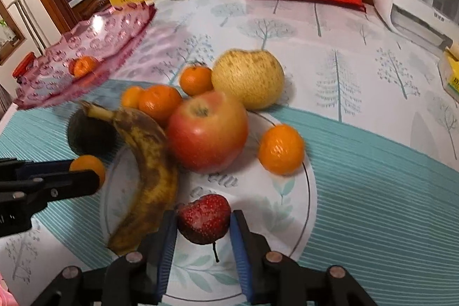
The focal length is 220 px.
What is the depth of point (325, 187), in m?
0.167
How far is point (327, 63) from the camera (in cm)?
23.9
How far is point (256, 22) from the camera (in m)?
0.314
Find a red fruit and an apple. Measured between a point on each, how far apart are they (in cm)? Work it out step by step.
Red fruit: pixel (202, 222), depth ~ 11.5 cm
Apple: pixel (208, 128), depth ~ 15.1 cm
Offset across the image ~ 5.6 cm
Depth offset = 15.1 - 11.5 = 3.6 cm
Straight-line distance = sqrt(offset across the image**2 + depth offset**2) = sqrt(5.6**2 + 3.6**2) = 6.7 cm
